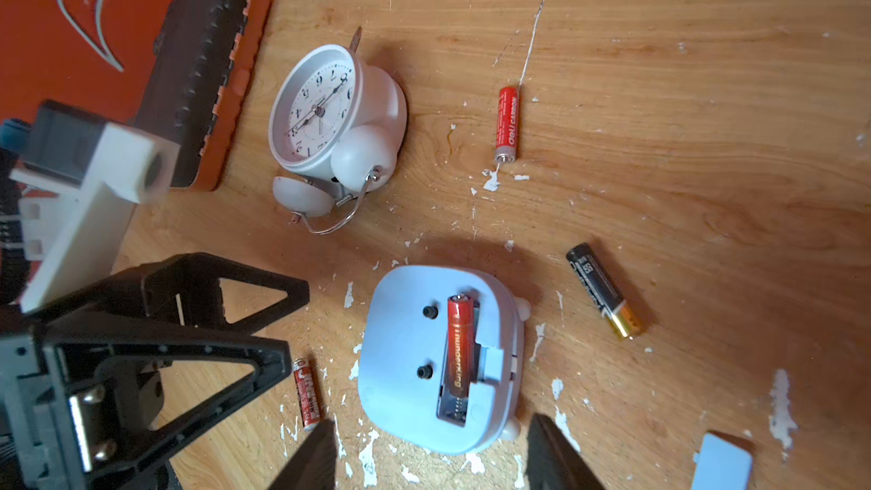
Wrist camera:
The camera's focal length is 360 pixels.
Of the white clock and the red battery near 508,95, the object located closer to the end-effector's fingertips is the red battery.
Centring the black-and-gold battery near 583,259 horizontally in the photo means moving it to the left.
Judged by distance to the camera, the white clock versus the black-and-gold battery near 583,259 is farther.
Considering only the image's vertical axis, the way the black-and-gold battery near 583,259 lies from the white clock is down.
